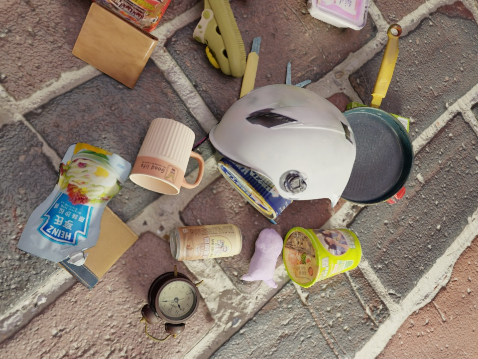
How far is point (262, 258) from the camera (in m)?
0.84
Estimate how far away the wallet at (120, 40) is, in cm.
75.7
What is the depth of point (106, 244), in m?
0.72
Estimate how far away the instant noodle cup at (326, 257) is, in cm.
87.4
